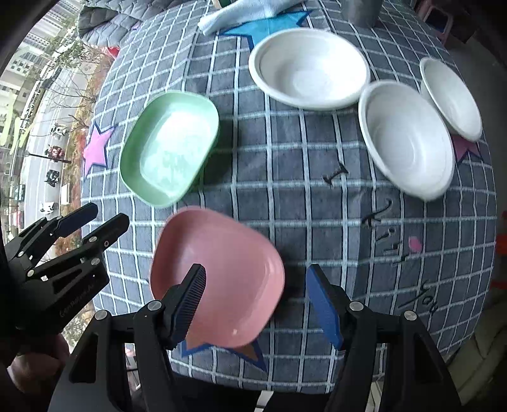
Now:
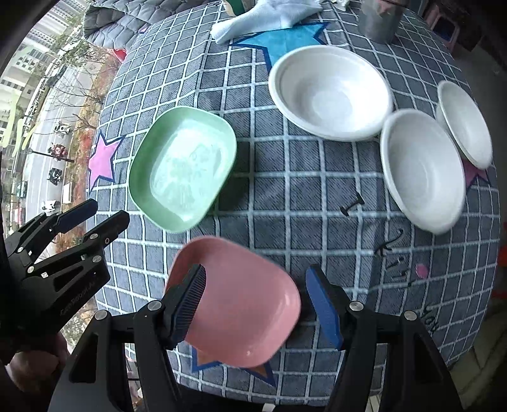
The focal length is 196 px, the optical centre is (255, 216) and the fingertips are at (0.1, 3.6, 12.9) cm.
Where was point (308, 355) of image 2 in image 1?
[299, 336]
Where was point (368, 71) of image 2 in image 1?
[344, 47]
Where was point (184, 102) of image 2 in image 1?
[173, 89]
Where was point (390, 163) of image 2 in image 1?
[371, 132]
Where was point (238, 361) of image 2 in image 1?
[225, 341]
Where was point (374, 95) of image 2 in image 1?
[352, 69]
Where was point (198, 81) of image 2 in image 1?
[186, 69]
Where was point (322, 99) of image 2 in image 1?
[302, 77]
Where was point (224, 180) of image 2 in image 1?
[206, 153]
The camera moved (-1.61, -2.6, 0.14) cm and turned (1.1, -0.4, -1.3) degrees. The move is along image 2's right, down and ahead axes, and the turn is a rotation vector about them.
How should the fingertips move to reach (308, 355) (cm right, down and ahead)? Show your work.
Same point in image 1: (299, 336)
Lens distortion: too large to triangulate
Estimated depth ≈ 19.2 cm
Right of the camera ≈ 6.6 cm
Down from the camera ≈ 17.2 cm
From the fingertips = (right, down, depth) - fingertips = (6.6, 17.2, 19.2) - (0.1, 3.6, 12.9) = (6.5, 13.6, 6.3) cm
Between the fingers? no
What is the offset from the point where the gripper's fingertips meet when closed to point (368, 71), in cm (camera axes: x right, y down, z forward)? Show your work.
Same point in image 1: (344, 47)
Lens distortion: too large to triangulate
Estimated depth ≈ 14.6 cm
Right of the camera ≈ 12.6 cm
Down from the camera ≈ -16.2 cm
From the fingertips = (right, down, depth) - fingertips = (12.6, -16.2, 14.6) - (0.1, 3.6, 12.9) = (12.5, -19.8, 1.7) cm
Between the fingers? no
